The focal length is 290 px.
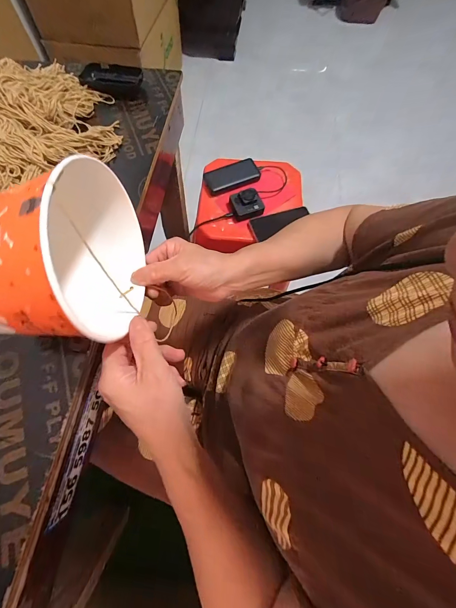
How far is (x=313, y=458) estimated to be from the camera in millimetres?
245

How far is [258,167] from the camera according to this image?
0.805m

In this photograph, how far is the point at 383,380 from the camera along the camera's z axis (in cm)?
23.1

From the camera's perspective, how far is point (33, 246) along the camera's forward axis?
0.565ft

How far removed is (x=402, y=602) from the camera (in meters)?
0.182

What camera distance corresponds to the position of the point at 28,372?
302mm

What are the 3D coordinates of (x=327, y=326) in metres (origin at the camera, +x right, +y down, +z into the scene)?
(0.092, 0.014, 0.299)

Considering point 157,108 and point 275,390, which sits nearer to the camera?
point 275,390

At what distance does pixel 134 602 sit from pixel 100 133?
3.365 ft

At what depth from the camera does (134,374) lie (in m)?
0.262

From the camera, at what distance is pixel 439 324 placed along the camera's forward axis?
220 millimetres

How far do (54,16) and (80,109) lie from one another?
950mm

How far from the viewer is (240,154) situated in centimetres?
187.2

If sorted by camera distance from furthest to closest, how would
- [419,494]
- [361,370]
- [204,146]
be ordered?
[204,146] → [361,370] → [419,494]

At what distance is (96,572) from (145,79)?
91.4 centimetres

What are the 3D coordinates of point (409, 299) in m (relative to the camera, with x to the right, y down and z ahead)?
(0.137, -0.009, 0.248)

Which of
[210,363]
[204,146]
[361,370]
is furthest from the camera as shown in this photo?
[204,146]

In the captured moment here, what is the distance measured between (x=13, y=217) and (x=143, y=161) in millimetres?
268

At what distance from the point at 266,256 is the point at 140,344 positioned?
18.3cm

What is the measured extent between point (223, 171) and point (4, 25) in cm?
99.5

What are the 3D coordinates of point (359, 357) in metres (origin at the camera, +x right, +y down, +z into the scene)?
(0.099, 0.036, 0.252)

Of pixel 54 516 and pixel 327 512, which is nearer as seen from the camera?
pixel 327 512

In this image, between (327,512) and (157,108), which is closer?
(327,512)
